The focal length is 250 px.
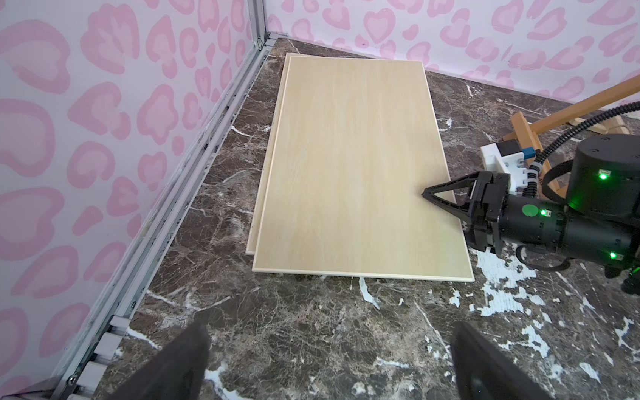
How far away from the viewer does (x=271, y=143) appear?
0.457 m

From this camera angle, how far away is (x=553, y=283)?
1.254 ft

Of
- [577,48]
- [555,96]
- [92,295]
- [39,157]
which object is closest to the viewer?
[39,157]

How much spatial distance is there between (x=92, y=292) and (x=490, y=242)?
540 mm

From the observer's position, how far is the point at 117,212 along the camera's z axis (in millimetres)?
375

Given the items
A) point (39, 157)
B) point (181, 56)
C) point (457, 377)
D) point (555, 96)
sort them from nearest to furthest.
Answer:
point (457, 377)
point (39, 157)
point (181, 56)
point (555, 96)

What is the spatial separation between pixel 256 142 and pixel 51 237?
11.19 inches

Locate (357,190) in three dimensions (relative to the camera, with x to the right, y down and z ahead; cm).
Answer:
(6.4, -1.6, 42.4)

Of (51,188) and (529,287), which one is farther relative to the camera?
(529,287)

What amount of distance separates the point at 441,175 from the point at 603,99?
0.263 metres

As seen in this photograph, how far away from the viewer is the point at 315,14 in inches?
23.54

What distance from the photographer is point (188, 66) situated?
1.460 ft

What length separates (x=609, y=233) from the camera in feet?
0.802

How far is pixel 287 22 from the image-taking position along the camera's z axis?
2.064 feet

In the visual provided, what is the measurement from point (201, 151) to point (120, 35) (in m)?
0.208

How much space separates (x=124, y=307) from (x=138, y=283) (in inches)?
1.19

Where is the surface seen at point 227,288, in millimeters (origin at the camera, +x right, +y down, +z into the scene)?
(-123, 110, 350)

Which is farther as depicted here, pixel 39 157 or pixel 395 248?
pixel 395 248

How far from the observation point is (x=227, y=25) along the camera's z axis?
52.8cm

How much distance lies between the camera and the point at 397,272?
36.3 cm

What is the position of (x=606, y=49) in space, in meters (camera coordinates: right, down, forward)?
(0.625, -0.306, 0.518)

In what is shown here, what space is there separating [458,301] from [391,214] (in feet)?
0.482

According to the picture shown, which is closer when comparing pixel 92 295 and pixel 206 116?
pixel 92 295
